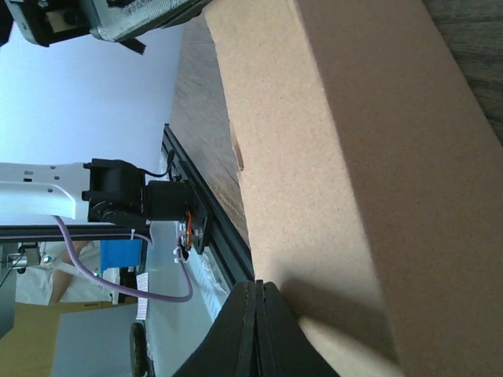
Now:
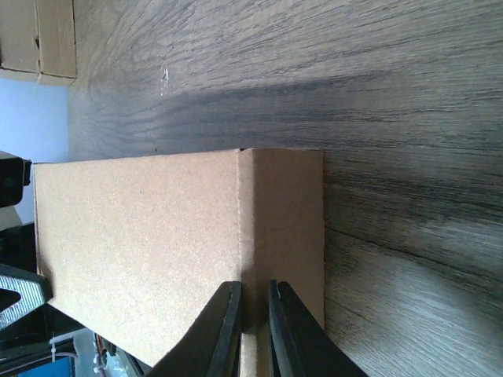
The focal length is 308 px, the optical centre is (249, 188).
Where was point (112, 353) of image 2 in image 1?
[200, 252]
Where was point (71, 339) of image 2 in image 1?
[149, 226]
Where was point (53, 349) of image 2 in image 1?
[133, 230]
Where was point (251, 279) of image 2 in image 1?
moved
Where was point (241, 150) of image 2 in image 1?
moved
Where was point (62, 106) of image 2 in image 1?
out of view
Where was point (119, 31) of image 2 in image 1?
out of view
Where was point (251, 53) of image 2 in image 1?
out of view
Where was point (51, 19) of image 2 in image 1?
out of view
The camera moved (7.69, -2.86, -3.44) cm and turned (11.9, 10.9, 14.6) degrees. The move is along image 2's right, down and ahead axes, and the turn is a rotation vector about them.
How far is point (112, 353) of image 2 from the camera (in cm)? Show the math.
Same point in image 1: (200, 252)
Lens distortion: small
Without the rotation = (200, 252) rotated by (-11.9, -10.9, -14.6) degrees = (161, 347)
Parallax in x = 161 - 112 = 49 px
Pixels from centre = 161 - 249 = -88 px
Depth = (focal length * move right - pixels from centre * move ahead) / parallax = (308 * 7.69 - (-88) * (-3.44)) / 49 = (2368.52 - 302.72) / 49 = 2065.8 / 49 = 42.2 cm
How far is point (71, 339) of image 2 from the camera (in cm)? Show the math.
Same point in image 1: (149, 226)
Lens distortion: small
Without the rotation = (149, 226) rotated by (-11.9, -10.9, -14.6) degrees = (95, 336)
Parallax in x = 95 - 71 = 24 px
Pixels from centre = 95 - 249 = -154 px
Depth = (focal length * move right - pixels from centre * move ahead) / parallax = (308 * 7.69 - (-154) * (-3.44)) / 24 = (2368.52 - 529.76) / 24 = 1838.76 / 24 = 76.6 cm
